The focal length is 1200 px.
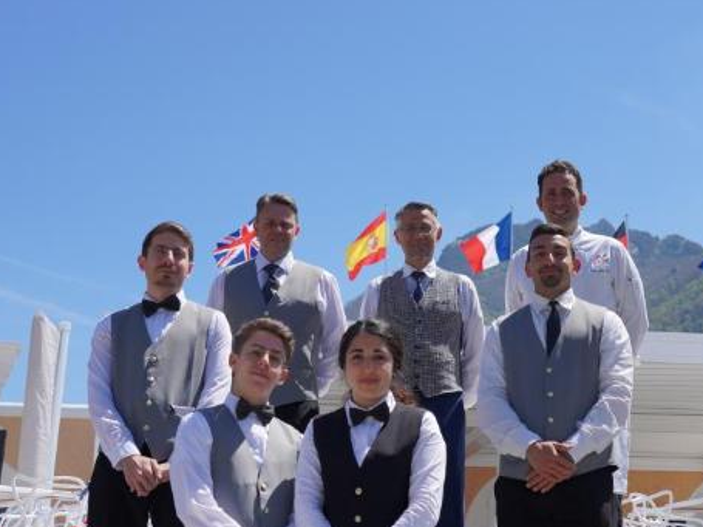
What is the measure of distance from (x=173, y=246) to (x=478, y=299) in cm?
144

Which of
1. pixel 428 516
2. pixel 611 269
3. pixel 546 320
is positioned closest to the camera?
pixel 428 516

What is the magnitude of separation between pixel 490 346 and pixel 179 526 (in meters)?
1.32

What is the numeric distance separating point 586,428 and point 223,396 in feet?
4.52

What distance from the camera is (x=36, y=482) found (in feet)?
31.7

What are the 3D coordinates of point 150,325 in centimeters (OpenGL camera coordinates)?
(-77, -24, -465)

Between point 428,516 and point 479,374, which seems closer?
point 428,516

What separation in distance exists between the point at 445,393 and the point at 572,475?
916 millimetres

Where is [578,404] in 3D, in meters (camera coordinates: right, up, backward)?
(0.82, -0.51, -4.29)

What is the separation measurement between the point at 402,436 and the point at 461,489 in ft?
3.97

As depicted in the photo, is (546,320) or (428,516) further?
(546,320)

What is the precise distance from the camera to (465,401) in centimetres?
504

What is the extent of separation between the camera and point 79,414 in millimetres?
21195

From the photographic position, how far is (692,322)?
3007 inches

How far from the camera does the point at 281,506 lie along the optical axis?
3790mm

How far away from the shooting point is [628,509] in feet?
23.6

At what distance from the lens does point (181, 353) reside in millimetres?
4605

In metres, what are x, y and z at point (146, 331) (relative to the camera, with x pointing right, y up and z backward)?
(-0.79, -0.26, -4.63)

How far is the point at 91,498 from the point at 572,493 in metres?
1.78

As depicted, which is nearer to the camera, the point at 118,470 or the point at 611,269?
the point at 118,470

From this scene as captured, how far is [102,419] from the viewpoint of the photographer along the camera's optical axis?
4.53m

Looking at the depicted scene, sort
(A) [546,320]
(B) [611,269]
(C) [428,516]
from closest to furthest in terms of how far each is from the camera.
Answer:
(C) [428,516] → (A) [546,320] → (B) [611,269]

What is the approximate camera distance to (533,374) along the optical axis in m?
4.35
